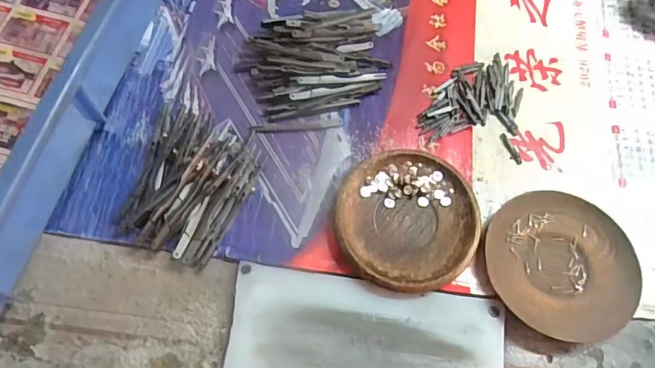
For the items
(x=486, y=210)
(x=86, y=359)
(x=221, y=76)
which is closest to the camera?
(x=86, y=359)

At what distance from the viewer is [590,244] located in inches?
14.99

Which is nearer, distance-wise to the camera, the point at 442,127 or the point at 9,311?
the point at 9,311

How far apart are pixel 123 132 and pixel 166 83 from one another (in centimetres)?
5.9

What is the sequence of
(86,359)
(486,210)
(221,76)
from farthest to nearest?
1. (221,76)
2. (486,210)
3. (86,359)

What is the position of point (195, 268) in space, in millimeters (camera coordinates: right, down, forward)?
(-102, 65, 366)

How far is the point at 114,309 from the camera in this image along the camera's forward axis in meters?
0.351

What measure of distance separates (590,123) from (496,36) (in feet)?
0.397

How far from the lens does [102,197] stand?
1.254 ft

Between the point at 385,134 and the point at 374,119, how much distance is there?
0.055 ft

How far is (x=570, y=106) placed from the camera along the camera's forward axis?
43.9 centimetres

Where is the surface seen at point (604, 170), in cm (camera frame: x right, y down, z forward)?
(24.1, -1.2, 41.4)

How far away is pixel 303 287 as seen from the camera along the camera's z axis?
0.358 meters

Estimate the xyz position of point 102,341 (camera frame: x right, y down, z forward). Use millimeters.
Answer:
(-162, 113, 342)

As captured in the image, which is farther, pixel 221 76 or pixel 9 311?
pixel 221 76

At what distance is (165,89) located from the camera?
0.425 meters

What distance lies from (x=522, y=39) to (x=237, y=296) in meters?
0.361

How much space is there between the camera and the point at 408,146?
41.6cm

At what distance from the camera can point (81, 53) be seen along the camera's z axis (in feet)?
1.131

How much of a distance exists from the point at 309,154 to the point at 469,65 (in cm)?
17.8

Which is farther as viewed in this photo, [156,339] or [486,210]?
[486,210]

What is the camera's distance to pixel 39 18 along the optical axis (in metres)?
0.445

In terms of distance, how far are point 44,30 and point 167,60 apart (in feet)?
0.385
